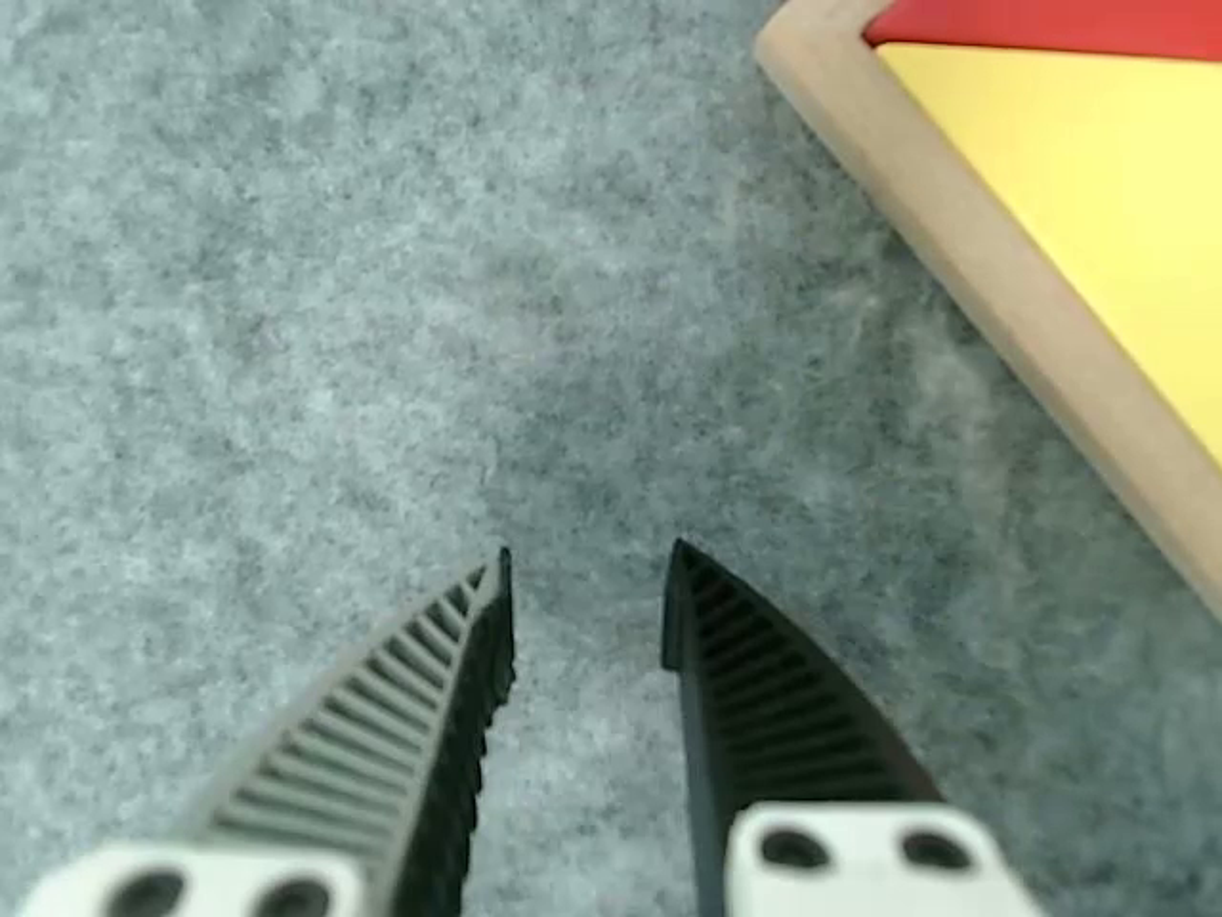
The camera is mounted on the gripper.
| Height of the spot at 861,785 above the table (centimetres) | 4.5 |
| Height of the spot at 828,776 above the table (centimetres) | 4.4 |
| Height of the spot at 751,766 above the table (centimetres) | 4.3 |
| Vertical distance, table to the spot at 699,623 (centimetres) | 2.1 |
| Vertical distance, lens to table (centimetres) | 12.2 |
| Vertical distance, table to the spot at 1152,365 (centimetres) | 0.0 |
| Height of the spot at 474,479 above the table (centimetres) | 0.0 |
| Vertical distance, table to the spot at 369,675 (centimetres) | 3.1 |
